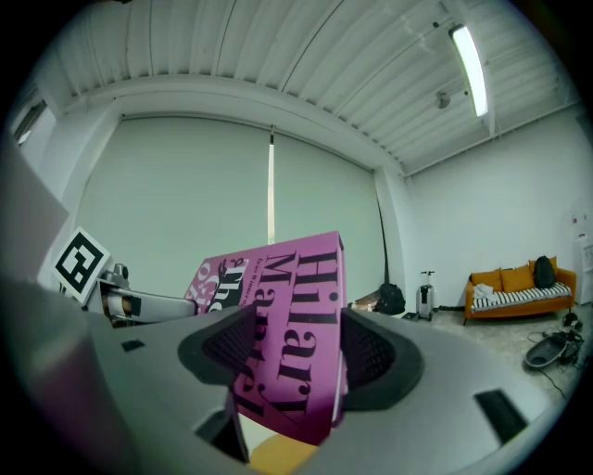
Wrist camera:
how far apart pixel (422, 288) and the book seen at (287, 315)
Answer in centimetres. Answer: I get 274 cm.
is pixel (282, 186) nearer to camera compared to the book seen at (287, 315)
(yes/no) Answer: No
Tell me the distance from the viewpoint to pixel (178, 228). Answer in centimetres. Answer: It's 77 cm away.
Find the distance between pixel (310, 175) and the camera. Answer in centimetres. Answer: About 140 cm.
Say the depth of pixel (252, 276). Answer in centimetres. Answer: The camera is 12 cm from pixel (252, 276).
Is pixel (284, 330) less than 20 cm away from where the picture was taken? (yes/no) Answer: Yes
